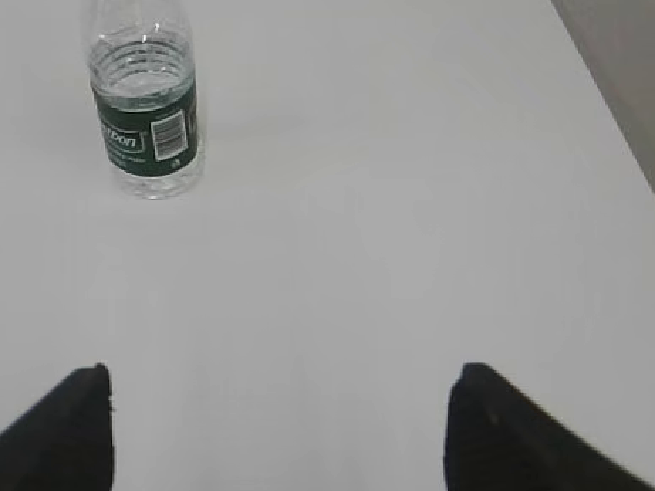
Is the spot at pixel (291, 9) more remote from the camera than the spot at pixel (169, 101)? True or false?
true

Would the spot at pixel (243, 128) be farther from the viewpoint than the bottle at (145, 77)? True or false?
true

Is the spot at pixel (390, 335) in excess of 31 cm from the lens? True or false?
true

